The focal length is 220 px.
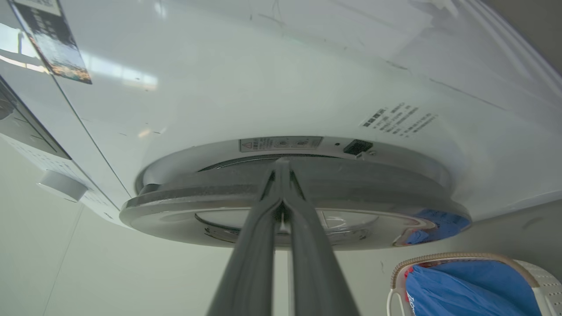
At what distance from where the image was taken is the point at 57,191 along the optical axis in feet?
0.909

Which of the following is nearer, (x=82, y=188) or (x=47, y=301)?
(x=82, y=188)

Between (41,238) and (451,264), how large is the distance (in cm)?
131.5

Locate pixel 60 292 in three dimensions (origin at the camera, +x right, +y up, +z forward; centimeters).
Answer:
(-75.5, -47.7, 70.8)

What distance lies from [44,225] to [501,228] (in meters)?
1.464

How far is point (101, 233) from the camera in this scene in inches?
33.51

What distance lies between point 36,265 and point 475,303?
51.17 inches

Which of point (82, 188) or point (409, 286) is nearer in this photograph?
point (82, 188)

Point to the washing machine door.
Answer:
[176, 220]

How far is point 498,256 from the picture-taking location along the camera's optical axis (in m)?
0.359

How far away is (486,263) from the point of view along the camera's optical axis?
1.282ft

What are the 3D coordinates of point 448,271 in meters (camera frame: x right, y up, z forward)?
(0.358, -0.245, 0.438)

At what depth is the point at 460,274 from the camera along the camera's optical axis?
426 mm

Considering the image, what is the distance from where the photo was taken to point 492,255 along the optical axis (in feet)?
1.196

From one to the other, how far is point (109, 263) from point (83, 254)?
10.4 centimetres

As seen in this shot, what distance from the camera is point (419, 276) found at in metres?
0.459

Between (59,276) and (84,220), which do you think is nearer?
(59,276)

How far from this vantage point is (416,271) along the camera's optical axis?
1.542 feet
